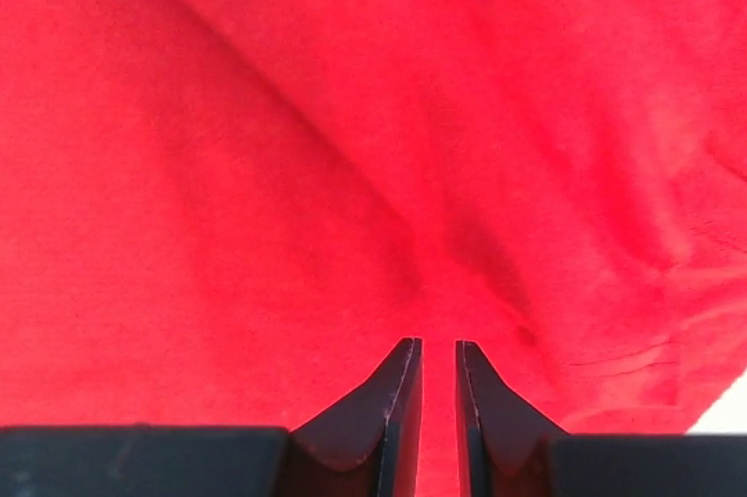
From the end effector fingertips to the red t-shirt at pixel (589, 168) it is 67 mm.
